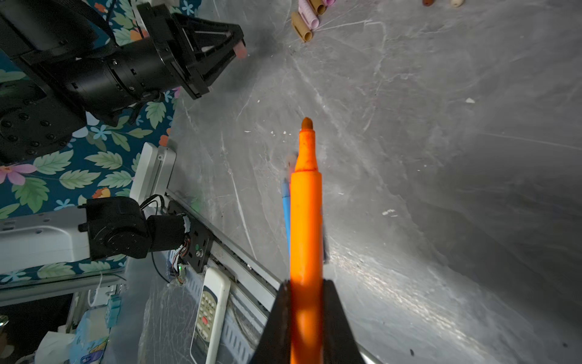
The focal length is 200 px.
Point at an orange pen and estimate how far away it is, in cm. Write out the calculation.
Position in the image: (306, 178)
Opposite edges: (290, 240), (321, 240)
Apparent size = 321 − 290 = 31 px
True size ≈ 1.4 cm
Distance = focal length × true size ÷ apparent size = 200 × 1.4 ÷ 31 = 9.0 cm
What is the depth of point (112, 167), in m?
0.566
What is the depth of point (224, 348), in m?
0.304
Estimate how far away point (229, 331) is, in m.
0.304
